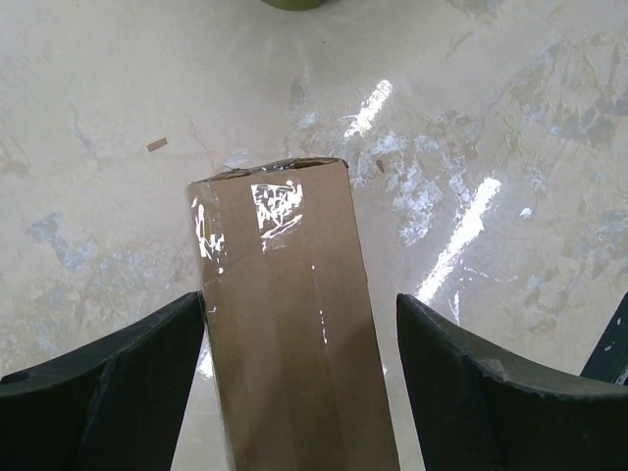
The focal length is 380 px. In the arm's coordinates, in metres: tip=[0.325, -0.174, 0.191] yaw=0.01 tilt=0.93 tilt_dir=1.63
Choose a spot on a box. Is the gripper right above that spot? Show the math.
Box: at (299, 377)
Where the gripper would land: (299, 301)
Offset right in the image ≈ 0.002 m
Offset up in the image ≈ -0.026 m
Image right, in the arm's axes = (cos(yaw), sin(yaw)) = (cos(0.01), sin(0.01)) = (1.000, 0.010)
Image up, in the arm's axes = (-sin(yaw), cos(yaw)) = (-0.010, 1.000)
Move = offset right · image right + offset up · image up = 0.002 · (1.000, 0.010) + (-0.026) · (-0.010, 1.000) = (0.002, -0.026) m
New position = tip + move = (0.325, -0.174) + (0.002, -0.026) = (0.327, -0.200) m
Length of the move = √(0.002² + (-0.026)²) = 0.026 m
Lined up (within 0.02 m)? 0.026 ≥ 0.02, so no
